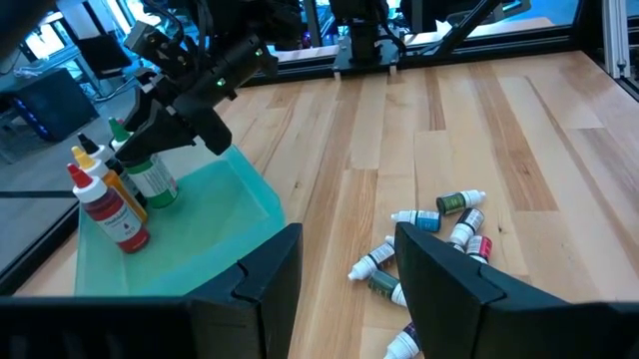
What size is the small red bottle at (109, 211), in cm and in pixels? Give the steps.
Actual size ≈ 11.9 cm
Edge pixels: (68, 165), (142, 247)
Size in the image = √((142 - 68)² + (247 - 165)²) = 110 px
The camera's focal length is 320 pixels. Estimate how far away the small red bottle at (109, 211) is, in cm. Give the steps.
Depth = focal length · actual size / size in the image = 320 · 11.9 / 110 = 34.6 cm
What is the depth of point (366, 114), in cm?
51.3
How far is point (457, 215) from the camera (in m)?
0.327
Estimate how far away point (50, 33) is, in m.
3.058
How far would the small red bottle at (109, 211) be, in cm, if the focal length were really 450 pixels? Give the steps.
Depth = focal length · actual size / size in the image = 450 · 11.9 / 110 = 48.7 cm
